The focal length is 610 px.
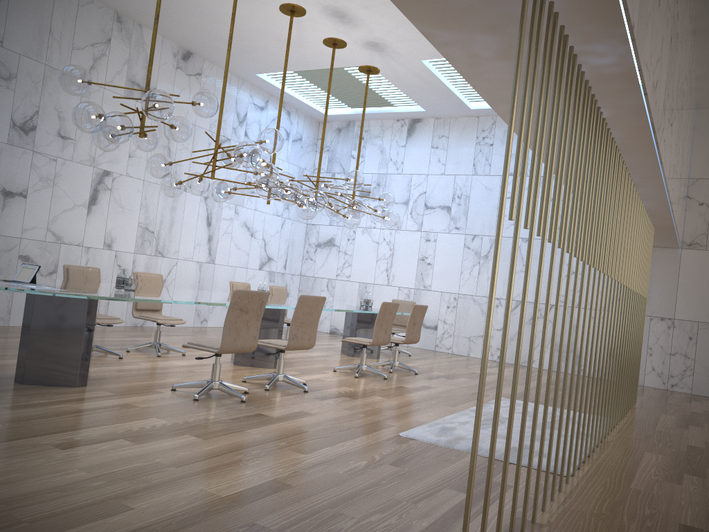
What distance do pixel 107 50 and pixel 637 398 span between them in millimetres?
9661

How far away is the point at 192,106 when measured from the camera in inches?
251

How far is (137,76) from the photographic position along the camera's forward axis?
33.3 feet

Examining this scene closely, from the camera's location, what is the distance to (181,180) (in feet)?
23.5

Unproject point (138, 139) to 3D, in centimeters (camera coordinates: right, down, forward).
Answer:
(-229, -134, 651)

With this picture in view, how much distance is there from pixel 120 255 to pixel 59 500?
787 cm

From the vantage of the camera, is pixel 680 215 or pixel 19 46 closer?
pixel 19 46

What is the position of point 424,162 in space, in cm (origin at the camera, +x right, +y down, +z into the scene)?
(154, -226, 1341)

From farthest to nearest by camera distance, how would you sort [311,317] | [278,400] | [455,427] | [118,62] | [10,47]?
[118,62]
[10,47]
[311,317]
[278,400]
[455,427]

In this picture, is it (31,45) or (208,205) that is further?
(208,205)

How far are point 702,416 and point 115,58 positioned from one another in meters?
10.0

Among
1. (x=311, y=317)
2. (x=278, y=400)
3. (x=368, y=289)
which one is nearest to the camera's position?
(x=278, y=400)

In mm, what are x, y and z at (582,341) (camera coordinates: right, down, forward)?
(1534, 505, 4129)

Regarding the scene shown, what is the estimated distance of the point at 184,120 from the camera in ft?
21.5

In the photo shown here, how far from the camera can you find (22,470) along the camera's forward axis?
10.3 feet

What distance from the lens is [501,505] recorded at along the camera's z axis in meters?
2.65

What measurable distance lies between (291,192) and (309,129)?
774cm

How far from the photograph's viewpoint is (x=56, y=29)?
8.85 meters

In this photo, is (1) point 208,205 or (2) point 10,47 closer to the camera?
(2) point 10,47

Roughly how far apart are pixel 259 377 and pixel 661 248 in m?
8.05

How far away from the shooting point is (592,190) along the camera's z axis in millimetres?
3956

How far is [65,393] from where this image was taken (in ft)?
16.3

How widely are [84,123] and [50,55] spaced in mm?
4335
